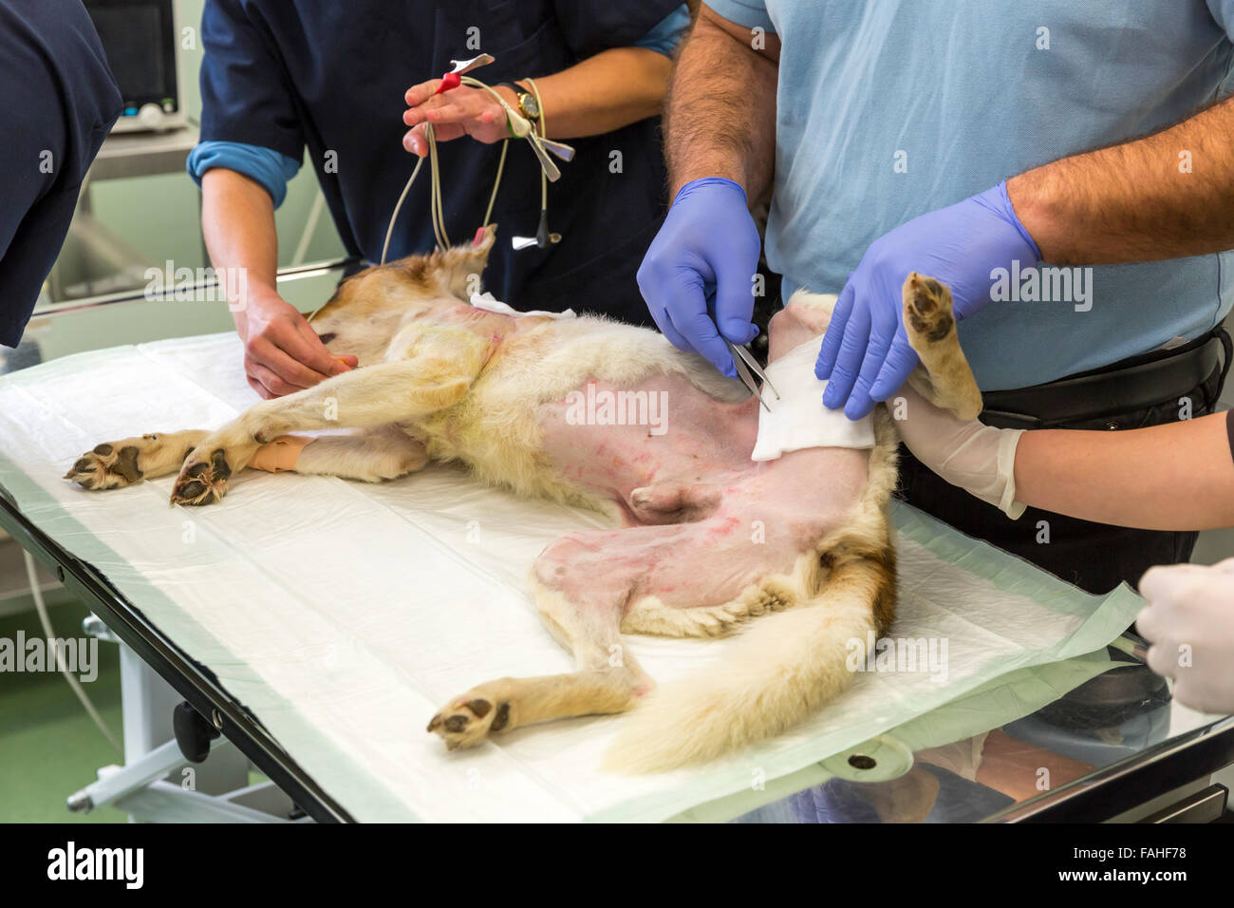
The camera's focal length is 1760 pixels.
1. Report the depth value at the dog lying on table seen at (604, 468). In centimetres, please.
It's about 145.8 centimetres away.
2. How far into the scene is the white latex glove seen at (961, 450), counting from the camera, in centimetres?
I'd say 130.7 centimetres.
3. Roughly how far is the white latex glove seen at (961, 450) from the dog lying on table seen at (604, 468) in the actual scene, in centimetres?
Roughly 30.7 centimetres.
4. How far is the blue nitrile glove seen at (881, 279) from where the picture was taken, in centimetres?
Approximately 127.8 centimetres.
